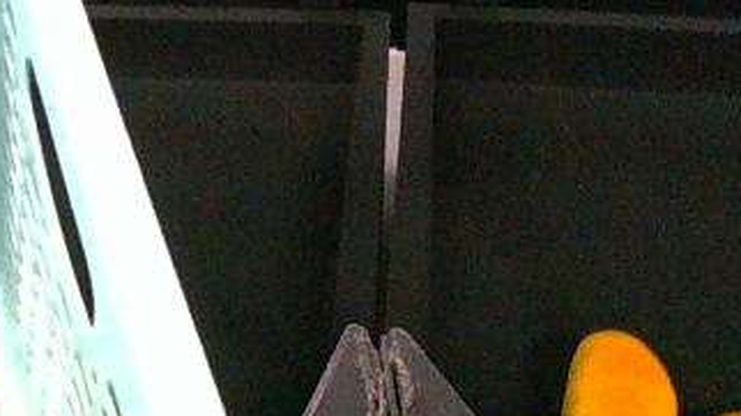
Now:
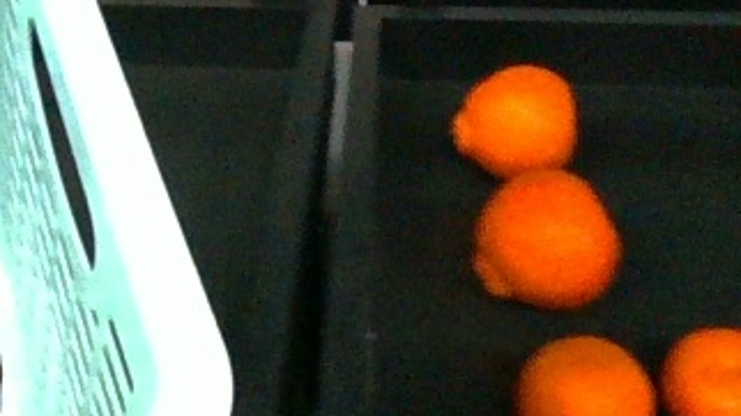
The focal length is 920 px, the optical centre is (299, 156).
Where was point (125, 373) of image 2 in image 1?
out of view
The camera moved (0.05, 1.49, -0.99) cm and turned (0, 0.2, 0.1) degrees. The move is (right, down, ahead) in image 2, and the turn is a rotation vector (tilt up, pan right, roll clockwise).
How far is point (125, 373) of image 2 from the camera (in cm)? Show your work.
Match in image 1: out of view, so can't triangulate
Depth ≈ 24.4 cm
